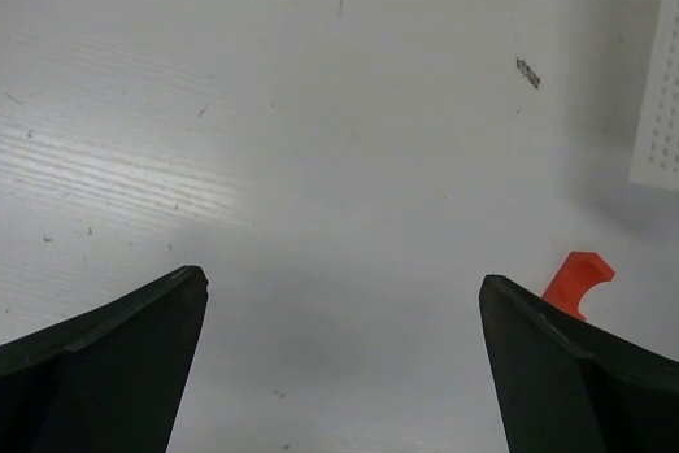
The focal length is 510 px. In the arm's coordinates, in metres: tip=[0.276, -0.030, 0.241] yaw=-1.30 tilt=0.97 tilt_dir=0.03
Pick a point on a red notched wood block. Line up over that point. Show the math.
Red notched wood block: pixel (578, 284)
Where the gripper would land: (247, 261)
Gap right in the picture ≈ 0.284 m
Gap up in the picture ≈ -0.020 m
Picture right, in the arm's axes = (cos(yaw), sin(yaw)) = (cos(-1.30), sin(-1.30)) = (0.267, -0.964)
Picture up, in the arm's axes = (-sin(yaw), cos(yaw)) = (0.964, 0.267)
Move = gap right × picture right + gap up × picture up = 0.284 × (0.267, -0.964) + (-0.020) × (0.964, 0.267) = (0.057, -0.279) m
Goal = tip + move = (0.276, -0.030) + (0.057, -0.279) = (0.333, -0.309) m
Distance to move = √(0.057² + (-0.279)²) = 0.285 m
Lined up already (within 0.02 m)? 0.285 ≥ 0.02, so no
